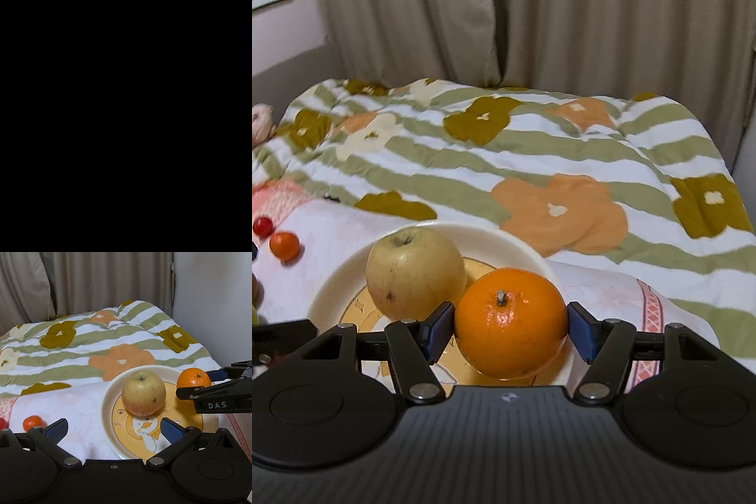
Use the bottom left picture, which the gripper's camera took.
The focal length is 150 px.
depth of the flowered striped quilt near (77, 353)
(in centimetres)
67.5 cm

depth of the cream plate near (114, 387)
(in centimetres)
25.2 cm

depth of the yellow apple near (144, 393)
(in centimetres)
20.2 cm

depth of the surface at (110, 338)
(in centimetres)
71.3 cm

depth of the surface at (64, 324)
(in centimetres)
81.4 cm

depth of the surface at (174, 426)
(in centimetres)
11.5 cm

